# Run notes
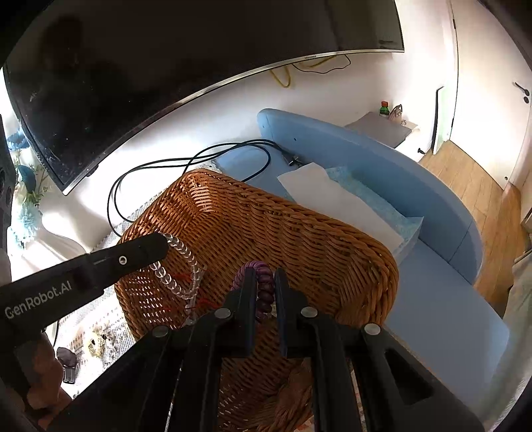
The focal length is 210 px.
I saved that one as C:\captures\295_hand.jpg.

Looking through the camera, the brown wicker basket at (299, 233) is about 17.8 cm away.
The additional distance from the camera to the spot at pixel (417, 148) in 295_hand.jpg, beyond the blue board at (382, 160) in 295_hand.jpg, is 88.2 cm.
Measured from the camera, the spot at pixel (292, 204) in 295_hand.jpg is 18.3 cm away.
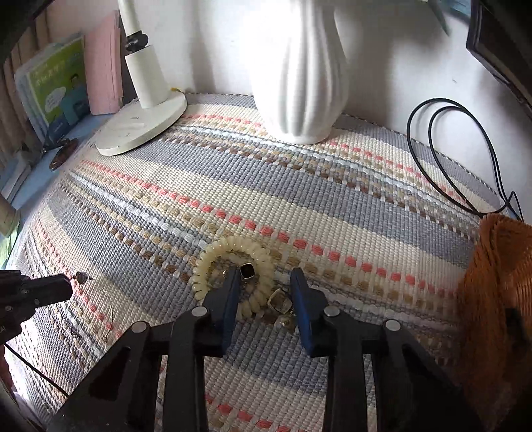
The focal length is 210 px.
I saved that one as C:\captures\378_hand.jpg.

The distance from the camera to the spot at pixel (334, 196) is 16.0 cm.
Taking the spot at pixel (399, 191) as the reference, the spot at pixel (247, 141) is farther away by 3.9 cm.
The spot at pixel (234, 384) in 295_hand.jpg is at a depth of 13.9 cm.
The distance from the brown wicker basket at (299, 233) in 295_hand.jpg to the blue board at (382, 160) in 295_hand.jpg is 12.2 cm.
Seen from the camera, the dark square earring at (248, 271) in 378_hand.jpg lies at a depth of 12.9 cm.
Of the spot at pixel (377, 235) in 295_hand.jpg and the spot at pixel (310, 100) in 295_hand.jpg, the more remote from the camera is the spot at pixel (310, 100) in 295_hand.jpg.
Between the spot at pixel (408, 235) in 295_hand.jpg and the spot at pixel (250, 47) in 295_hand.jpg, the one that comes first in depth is the spot at pixel (408, 235) in 295_hand.jpg.
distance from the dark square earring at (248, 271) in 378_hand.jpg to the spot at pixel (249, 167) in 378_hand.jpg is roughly 9.5 cm
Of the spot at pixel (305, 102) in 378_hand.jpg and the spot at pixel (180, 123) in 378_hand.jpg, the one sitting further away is the spot at pixel (180, 123) in 378_hand.jpg.
